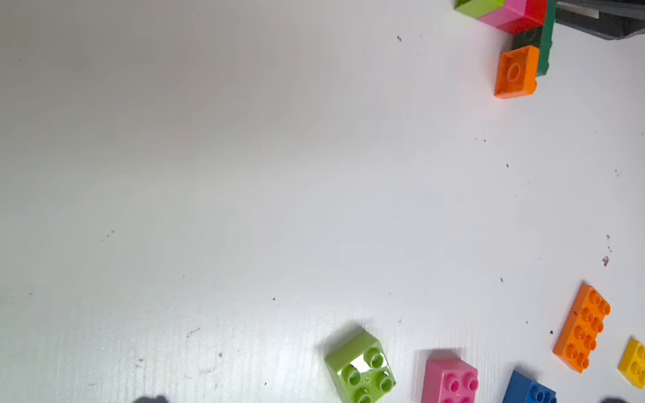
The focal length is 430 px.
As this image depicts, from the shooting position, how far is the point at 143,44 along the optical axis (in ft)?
0.75

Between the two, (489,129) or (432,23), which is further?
(489,129)

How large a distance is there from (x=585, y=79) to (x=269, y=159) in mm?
284

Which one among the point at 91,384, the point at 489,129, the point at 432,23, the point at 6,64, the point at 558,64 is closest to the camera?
the point at 6,64

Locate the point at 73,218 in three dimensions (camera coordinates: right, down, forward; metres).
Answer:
(-0.116, 0.007, 0.224)

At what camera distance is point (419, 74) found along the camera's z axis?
11.23 inches

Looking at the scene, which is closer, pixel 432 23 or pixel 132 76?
pixel 132 76

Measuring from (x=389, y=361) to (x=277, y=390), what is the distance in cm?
7.5

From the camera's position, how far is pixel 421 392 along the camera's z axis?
30.1 centimetres

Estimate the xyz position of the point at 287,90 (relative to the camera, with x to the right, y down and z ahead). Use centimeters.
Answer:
(-1.9, -6.1, 25.5)

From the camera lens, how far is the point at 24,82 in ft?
0.70

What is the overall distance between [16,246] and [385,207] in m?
0.19

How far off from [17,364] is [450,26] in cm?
30.2

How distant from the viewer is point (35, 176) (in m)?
0.22

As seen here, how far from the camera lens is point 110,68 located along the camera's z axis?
0.23m

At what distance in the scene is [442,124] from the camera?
0.965 ft

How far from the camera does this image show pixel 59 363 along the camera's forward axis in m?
0.23

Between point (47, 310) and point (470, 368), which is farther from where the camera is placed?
point (470, 368)

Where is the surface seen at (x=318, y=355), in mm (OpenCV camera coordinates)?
(0, 87, 272)

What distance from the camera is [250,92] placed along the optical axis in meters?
0.25

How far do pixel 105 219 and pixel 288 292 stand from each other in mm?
102

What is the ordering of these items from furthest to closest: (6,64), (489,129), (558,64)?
(558,64) > (489,129) > (6,64)

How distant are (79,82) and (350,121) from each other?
142 millimetres
